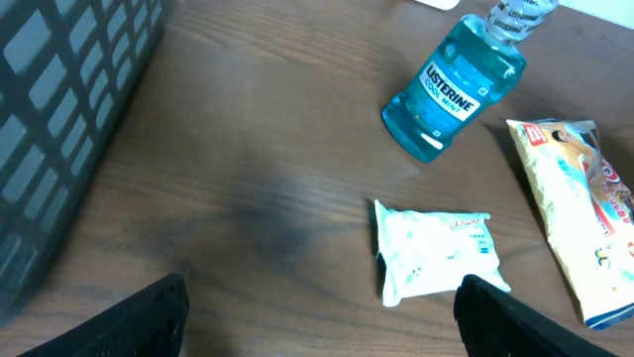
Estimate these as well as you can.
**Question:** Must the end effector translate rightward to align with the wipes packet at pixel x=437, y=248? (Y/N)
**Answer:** Y

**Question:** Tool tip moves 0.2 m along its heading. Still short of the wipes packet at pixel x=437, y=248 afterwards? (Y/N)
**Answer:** N

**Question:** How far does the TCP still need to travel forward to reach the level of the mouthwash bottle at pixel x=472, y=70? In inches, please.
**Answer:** Looks like 7.5 in.

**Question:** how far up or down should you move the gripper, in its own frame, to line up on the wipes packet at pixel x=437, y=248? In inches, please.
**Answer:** The gripper should go 4.0 in down.

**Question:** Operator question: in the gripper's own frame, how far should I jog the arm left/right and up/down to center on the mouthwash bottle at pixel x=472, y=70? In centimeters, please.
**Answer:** Move 12.0 cm right and 3.8 cm up.

